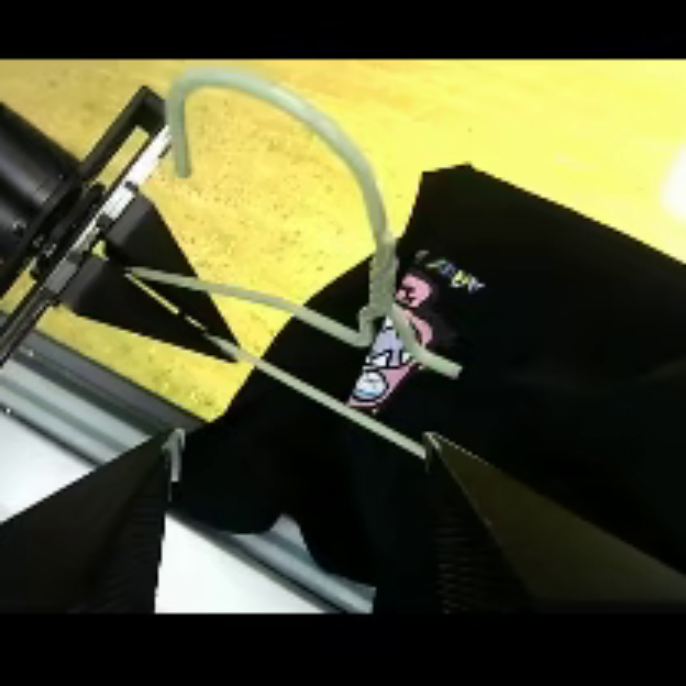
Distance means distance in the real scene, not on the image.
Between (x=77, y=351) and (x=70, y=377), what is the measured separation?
0.022 meters

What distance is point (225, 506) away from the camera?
51.2 cm

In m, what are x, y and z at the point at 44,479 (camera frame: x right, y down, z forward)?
(-0.239, 0.110, 0.588)

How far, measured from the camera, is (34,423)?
0.598 metres

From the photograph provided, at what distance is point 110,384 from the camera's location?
0.581 meters

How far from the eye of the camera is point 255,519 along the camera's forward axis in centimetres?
51.0

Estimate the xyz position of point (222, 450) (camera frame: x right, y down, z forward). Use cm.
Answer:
(-8.2, 7.4, 51.1)

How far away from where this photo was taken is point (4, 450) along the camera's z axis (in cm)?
60.3

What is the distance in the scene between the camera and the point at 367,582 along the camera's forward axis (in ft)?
1.607

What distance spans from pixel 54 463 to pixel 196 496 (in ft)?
0.478

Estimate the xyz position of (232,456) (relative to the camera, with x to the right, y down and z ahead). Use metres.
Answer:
(-0.075, 0.078, 0.508)

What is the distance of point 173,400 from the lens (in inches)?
22.26

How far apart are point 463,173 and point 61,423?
361 mm

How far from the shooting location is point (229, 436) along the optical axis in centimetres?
51.1

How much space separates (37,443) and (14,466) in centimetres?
2.9

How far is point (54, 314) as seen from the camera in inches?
24.05
